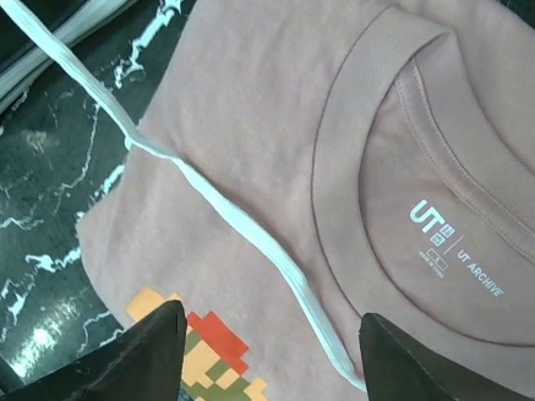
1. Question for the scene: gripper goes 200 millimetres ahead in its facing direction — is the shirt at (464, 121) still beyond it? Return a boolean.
false
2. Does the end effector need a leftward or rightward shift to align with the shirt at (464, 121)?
It's right for the shirt at (464, 121).
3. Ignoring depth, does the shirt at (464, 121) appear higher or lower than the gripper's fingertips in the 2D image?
In the 2D image, the shirt at (464, 121) appears higher than the gripper's fingertips.
